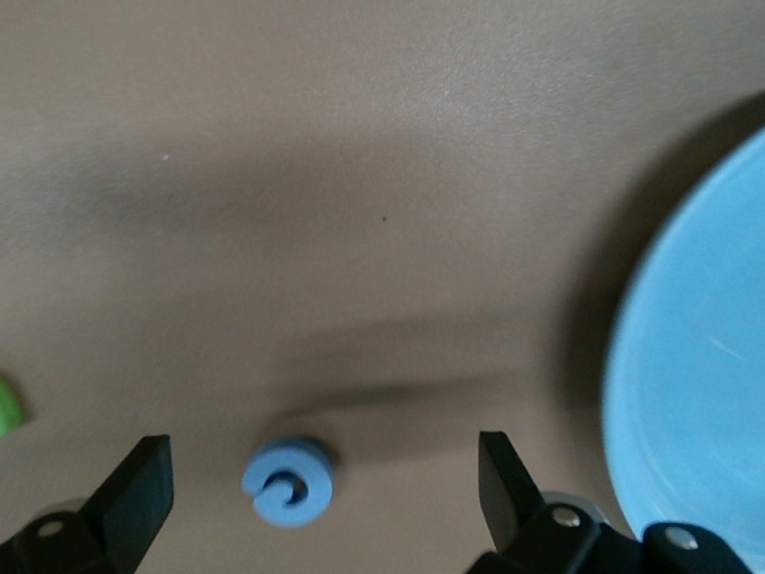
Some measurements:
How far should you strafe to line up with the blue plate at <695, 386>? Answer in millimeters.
Roughly 127 millimetres to the right.
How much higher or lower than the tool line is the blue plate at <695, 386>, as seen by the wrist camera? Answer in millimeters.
Moving 12 millimetres up aligns it.
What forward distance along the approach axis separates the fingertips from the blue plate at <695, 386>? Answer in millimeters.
I'd say 14 millimetres.
